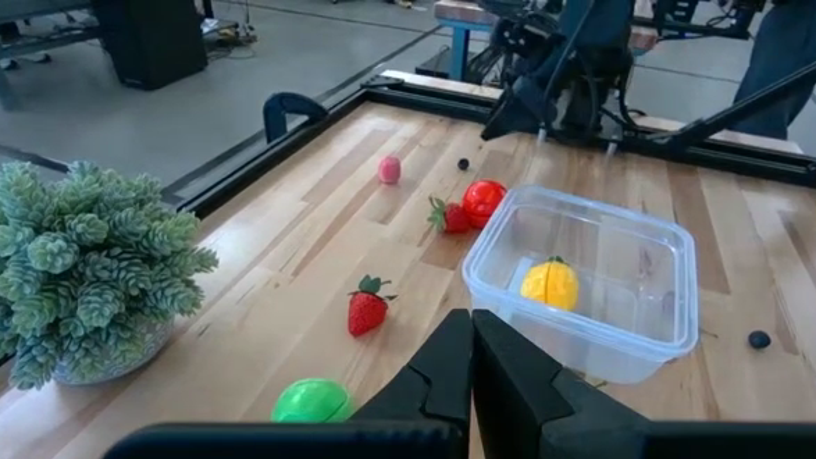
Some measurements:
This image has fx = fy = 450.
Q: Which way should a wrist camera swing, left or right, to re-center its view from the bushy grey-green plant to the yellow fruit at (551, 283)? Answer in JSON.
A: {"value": "right"}
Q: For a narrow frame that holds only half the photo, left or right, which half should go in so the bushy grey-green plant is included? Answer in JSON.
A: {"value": "left"}
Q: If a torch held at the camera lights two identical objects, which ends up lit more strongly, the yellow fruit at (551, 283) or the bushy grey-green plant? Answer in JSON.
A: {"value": "the bushy grey-green plant"}
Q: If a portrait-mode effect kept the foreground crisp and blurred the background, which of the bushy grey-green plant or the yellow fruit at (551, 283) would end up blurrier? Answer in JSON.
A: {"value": "the yellow fruit"}
